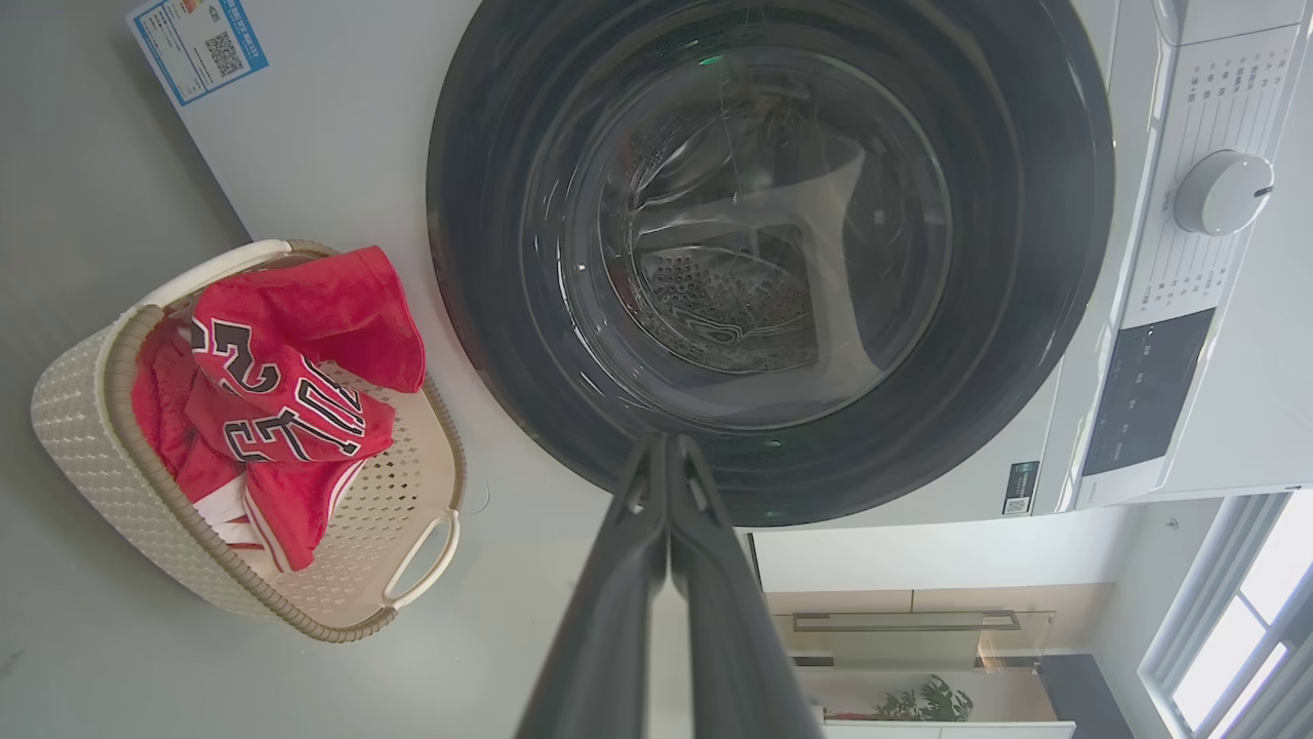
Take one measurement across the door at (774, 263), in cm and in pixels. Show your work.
True span ~ 41.4 cm
Edges: (434, 263), (1101, 263)
Span in pixels = 1101 - 434 = 667 px
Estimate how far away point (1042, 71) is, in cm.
25.0
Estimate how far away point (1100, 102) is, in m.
0.247
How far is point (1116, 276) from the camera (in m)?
0.305
